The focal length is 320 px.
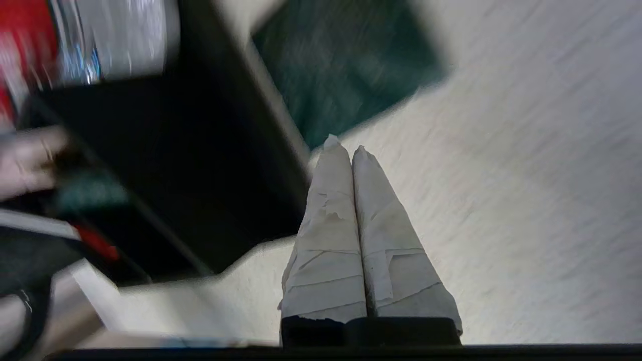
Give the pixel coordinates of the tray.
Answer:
(175, 165)

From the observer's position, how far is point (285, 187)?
20.4cm

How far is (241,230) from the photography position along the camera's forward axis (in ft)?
0.618

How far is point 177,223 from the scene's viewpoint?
0.166 m
